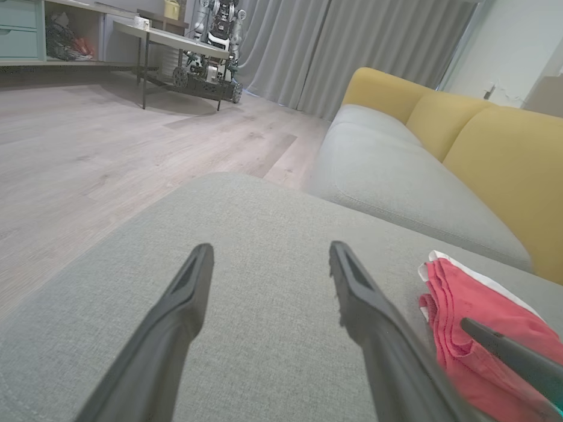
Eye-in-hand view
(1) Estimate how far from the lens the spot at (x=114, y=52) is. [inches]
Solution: Depth: 85.9 inches.
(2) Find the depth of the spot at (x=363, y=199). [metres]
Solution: Roughly 0.726 metres from the viewpoint.
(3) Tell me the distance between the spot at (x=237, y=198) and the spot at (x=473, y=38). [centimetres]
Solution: Around 348.4 centimetres, point to point.
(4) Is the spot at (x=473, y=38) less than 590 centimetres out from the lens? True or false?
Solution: true
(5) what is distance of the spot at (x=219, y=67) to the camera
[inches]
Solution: It's 112.4 inches away.
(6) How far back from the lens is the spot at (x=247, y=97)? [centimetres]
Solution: That's 352.0 centimetres.
